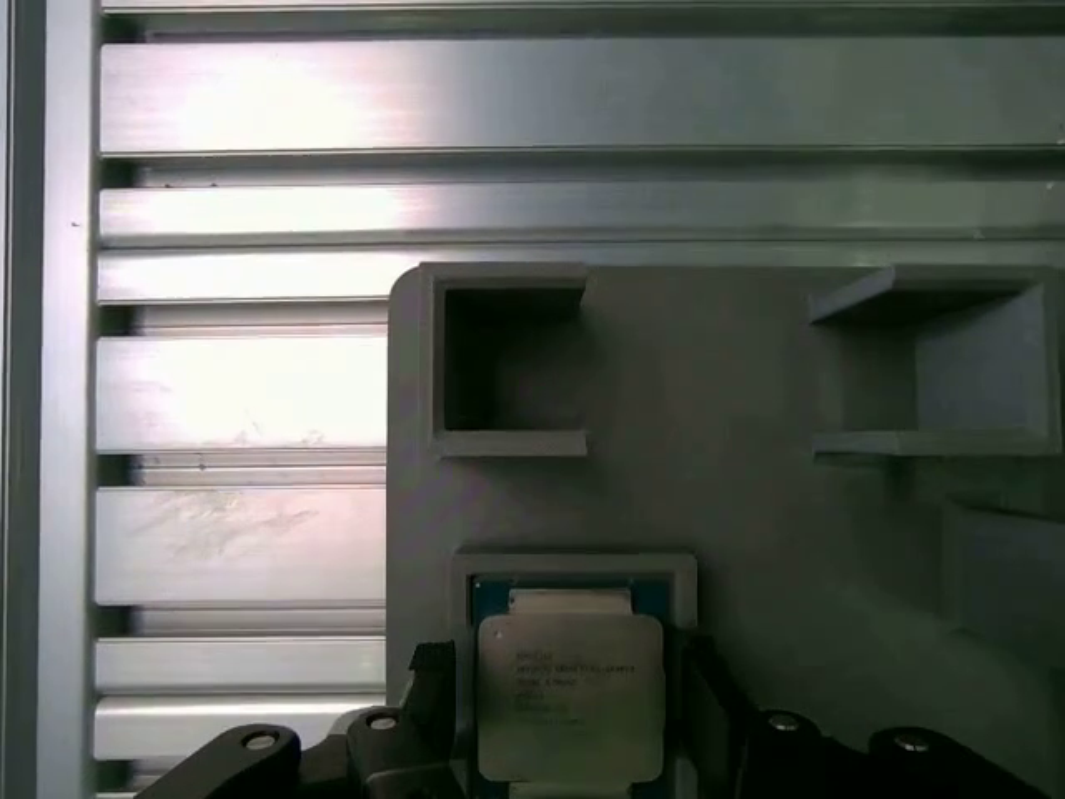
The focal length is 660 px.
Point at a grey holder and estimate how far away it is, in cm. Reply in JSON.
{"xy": [949, 370], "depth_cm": 15.5}
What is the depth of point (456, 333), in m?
0.147
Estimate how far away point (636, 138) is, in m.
0.177
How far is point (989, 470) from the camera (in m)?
0.168
